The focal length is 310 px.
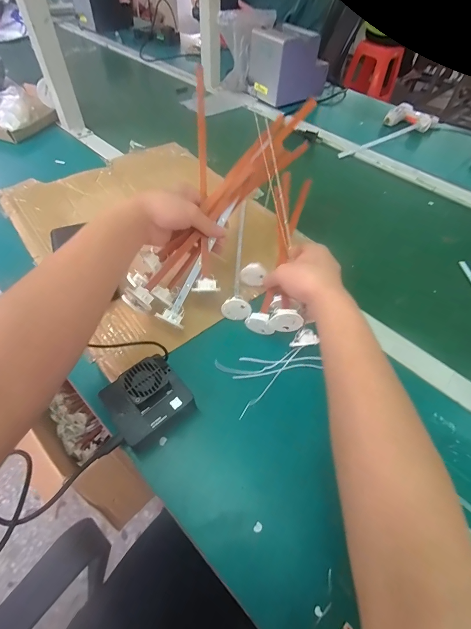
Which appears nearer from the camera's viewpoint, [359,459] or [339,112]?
[359,459]

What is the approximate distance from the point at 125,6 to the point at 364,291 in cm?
157.5

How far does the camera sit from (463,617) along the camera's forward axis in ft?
0.538

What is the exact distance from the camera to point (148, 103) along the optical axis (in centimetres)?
150.0

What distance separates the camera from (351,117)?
98.3 centimetres

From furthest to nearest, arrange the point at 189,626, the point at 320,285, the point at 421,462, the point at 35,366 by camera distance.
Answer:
the point at 189,626 → the point at 320,285 → the point at 35,366 → the point at 421,462

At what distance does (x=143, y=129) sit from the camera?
157.0 cm

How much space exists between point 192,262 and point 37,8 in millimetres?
601

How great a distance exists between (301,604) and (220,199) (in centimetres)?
42.6

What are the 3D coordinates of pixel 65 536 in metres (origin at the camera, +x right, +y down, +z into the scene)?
(-0.233, 0.303, 0.424)

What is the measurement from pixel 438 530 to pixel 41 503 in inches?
44.92

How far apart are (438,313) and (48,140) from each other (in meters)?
0.850

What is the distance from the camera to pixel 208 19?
0.815m

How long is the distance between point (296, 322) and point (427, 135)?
2.692 feet

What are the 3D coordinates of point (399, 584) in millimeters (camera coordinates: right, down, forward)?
(96, 159, 183)

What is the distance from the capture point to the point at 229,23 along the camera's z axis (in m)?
0.821

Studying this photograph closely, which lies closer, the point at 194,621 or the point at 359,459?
the point at 359,459

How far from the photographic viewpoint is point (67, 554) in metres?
0.415

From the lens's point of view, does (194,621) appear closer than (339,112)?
Yes

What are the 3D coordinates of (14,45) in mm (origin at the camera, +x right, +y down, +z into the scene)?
(-818, -992, 1146)

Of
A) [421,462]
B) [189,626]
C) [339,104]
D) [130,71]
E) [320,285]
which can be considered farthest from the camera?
[130,71]

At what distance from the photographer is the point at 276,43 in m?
0.754

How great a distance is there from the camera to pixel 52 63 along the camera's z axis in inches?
24.77
